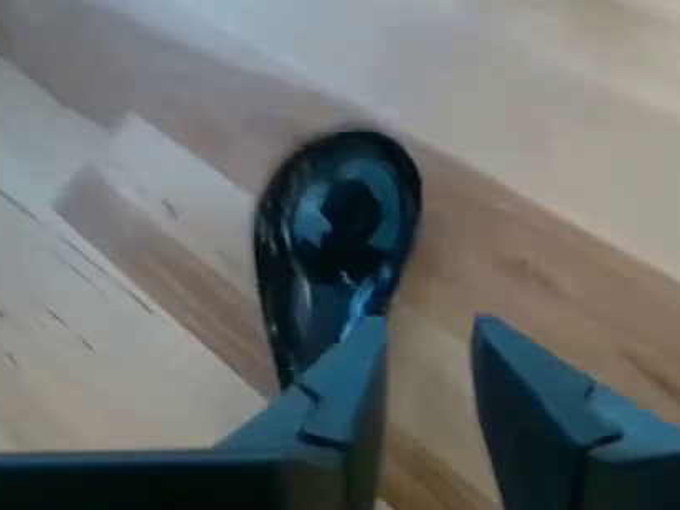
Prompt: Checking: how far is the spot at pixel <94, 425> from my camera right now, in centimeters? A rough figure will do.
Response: 17 cm

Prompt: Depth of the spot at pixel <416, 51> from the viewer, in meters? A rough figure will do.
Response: 0.18 m

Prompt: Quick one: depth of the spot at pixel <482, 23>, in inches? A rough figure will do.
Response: 7 in

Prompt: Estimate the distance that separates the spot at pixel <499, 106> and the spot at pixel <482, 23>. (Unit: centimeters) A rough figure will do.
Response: 3 cm

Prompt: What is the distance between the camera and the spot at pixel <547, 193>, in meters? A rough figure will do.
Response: 0.15 m

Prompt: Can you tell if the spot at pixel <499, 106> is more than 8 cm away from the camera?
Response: yes

